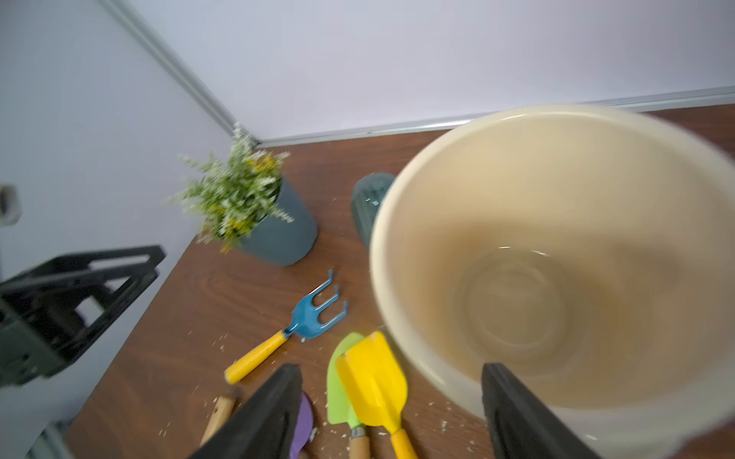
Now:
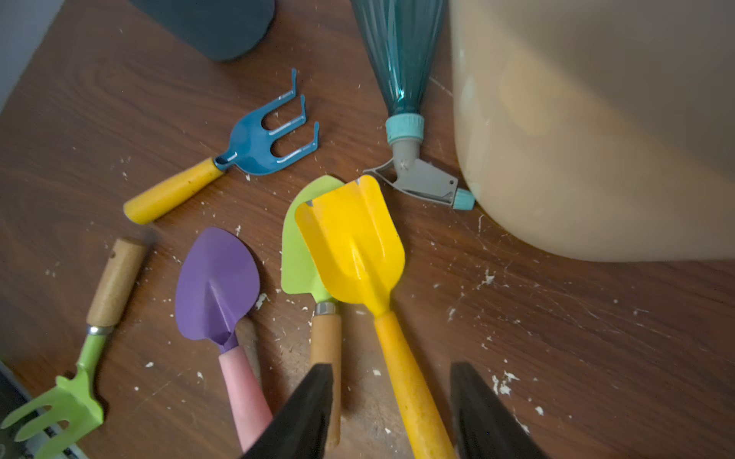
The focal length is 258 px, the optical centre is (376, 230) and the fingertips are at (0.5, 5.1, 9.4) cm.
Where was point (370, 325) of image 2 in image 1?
[389, 442]
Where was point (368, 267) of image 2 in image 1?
[383, 396]
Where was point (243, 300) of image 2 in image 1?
[301, 435]
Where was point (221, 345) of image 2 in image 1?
out of view
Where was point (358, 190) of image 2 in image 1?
[372, 341]
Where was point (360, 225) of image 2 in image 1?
[376, 366]
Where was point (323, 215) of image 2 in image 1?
[352, 362]
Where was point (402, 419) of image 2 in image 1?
out of view
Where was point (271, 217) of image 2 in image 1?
[319, 366]
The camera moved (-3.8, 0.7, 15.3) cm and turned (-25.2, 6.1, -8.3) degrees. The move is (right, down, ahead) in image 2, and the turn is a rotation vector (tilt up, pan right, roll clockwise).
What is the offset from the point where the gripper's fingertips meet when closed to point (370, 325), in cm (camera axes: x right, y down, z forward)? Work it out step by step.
In image 1: (389, 442)
Lens distortion: small, but non-square pixels can throw off triangulation
Depth by eye ≈ 21.1 cm
Right of the camera ≈ -0.5 cm
Down from the camera ≈ 7.2 cm
From the fingertips = (right, down, depth) − fingertips = (-0.5, 7.2, 21.1) − (0.5, 5.1, 9.4) = (-1.0, 2.1, 11.7) cm
Between the fingers? no
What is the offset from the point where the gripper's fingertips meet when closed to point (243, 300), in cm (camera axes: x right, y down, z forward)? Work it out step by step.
In image 1: (301, 435)
Lens distortion: small, but non-square pixels can throw off triangulation
Depth by eye ≈ 22.9 cm
Right of the camera ≈ -11.9 cm
Down from the camera ≈ 5.8 cm
From the fingertips = (right, down, depth) − fingertips = (-11.9, 5.8, 22.9) − (0.5, 5.1, 9.4) = (-12.4, 0.7, 13.5) cm
Between the fingers? no
